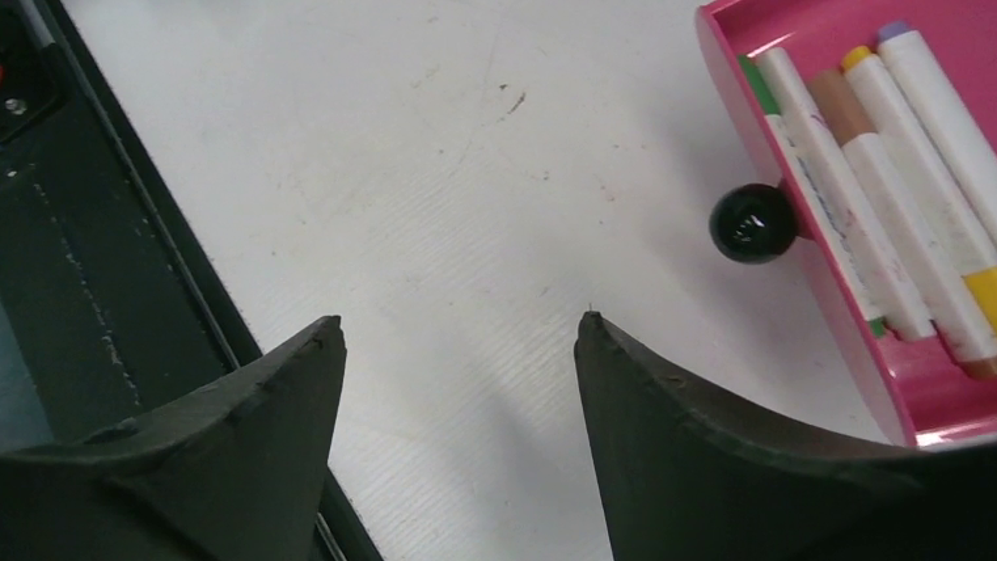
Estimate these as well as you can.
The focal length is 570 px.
Operator: If this photo were printed and then turned round through a half circle, which side would the yellow cap near column 858, row 53 be on, left or right?
Robot: Left
Operator: If y counts upward from the bottom of the image, does min(y of the yellow cap near column 858, row 53, y of the black knob) equal the y of the yellow cap near column 858, row 53?
Robot: No
Operator: Relative to the black knob, is the camera's pointing error a leftward one?
Robot: Yes
